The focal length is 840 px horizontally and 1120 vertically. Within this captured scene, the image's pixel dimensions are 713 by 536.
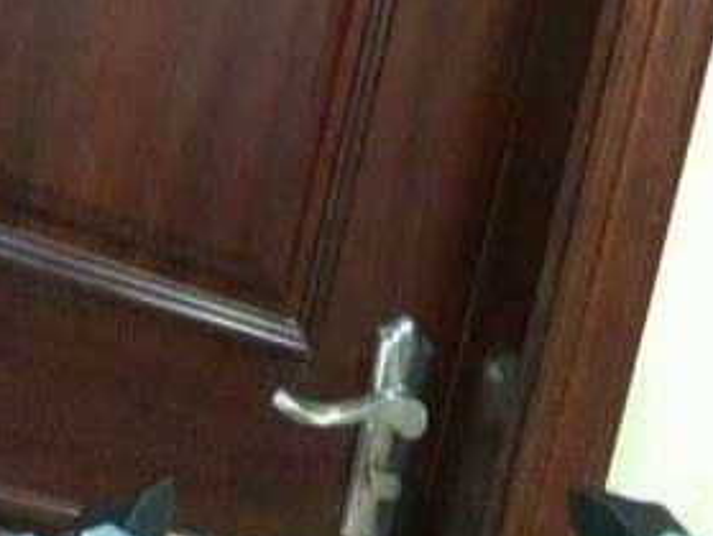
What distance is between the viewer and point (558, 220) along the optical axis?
56.7cm

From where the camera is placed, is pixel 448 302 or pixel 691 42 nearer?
pixel 691 42

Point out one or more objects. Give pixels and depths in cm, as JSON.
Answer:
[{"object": "door handle", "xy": [371, 419], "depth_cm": 60.6}]

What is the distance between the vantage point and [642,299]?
0.556 m

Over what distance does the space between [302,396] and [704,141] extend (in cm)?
31.6

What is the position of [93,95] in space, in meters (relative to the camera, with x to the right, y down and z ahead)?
(-0.181, -0.089, 0.560)

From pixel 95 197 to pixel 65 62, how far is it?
7.2 centimetres

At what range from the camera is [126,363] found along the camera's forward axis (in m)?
0.582

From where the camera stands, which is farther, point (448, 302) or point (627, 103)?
point (448, 302)

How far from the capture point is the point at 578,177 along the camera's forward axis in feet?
1.830

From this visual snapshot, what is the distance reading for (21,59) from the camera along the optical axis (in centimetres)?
54.5

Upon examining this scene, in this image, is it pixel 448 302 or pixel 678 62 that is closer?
pixel 678 62

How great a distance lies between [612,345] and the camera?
555mm

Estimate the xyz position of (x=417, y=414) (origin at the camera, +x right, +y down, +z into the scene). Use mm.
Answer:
(44, 80, 617)

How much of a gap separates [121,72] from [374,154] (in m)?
0.187

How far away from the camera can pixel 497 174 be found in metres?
0.635

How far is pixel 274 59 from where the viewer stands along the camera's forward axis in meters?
0.590

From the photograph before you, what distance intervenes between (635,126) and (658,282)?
9.0 cm
